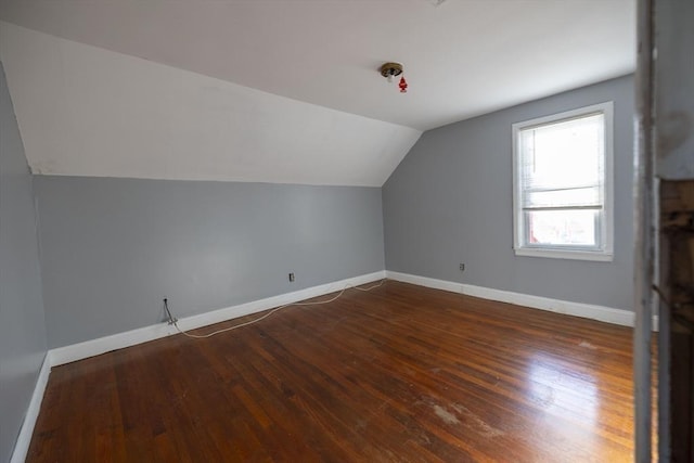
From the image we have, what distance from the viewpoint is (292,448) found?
158 centimetres

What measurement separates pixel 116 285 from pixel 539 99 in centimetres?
476

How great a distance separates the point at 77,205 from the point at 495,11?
361 cm

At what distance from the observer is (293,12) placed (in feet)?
5.68

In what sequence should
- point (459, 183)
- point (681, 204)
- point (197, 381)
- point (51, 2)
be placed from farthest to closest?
point (459, 183) → point (197, 381) → point (51, 2) → point (681, 204)

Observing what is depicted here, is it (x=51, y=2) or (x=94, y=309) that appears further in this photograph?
(x=94, y=309)

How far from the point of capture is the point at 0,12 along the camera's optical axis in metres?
1.63

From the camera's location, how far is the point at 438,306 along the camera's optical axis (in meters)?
3.63

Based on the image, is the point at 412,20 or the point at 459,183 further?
the point at 459,183

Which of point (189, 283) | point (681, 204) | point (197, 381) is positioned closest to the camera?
point (681, 204)

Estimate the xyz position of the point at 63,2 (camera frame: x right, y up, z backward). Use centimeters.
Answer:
(-153, 124, -159)

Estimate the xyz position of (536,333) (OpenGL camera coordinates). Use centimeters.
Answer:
(178, -96, -276)

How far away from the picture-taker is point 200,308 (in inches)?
130

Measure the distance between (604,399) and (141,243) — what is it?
3.96m

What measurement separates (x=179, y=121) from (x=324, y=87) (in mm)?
1375

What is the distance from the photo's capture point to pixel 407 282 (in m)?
4.84

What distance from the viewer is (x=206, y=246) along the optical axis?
339 cm

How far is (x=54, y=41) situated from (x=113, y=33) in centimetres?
39

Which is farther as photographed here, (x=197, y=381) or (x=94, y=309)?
(x=94, y=309)

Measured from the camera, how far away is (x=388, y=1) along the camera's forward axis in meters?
1.69

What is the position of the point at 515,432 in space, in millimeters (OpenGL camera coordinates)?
(925, -1100, -1613)

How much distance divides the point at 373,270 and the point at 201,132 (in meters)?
3.36

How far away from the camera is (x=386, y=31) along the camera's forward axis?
1953mm
